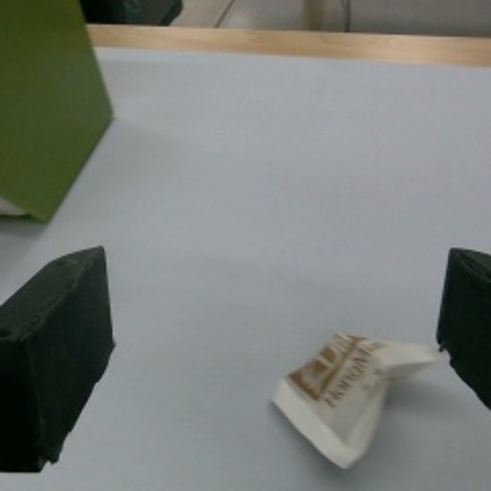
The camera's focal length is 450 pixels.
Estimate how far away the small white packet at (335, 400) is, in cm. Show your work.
Real span ≈ 5.2 cm
Opposite edges: (305, 439), (383, 339)
Span in pixels = √((383 − 305)² + (439 − 339)²) = 127 px
Depth = focal length × real span / span in pixels = 450 × 5.2 / 127 = 18.4 cm
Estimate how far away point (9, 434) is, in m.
0.067
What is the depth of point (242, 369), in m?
0.207
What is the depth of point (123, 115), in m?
0.349
